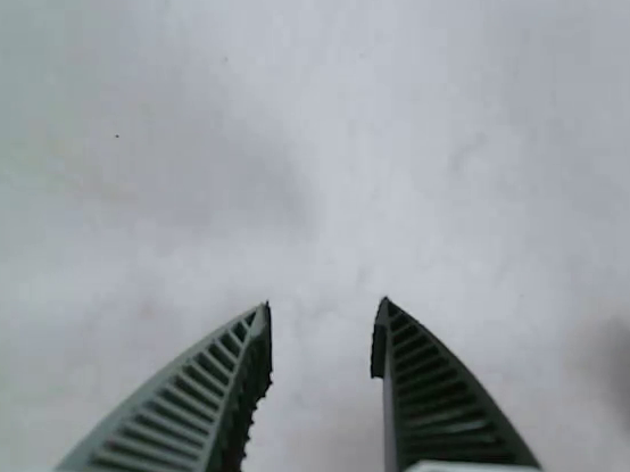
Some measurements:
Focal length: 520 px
depth of the spot at 409,399: 10 cm
viewer distance to the spot at 231,135: 15 cm
sensor-to-spot at 447,170 distance: 15 cm
the spot at 348,143 depth (from camera): 15 cm
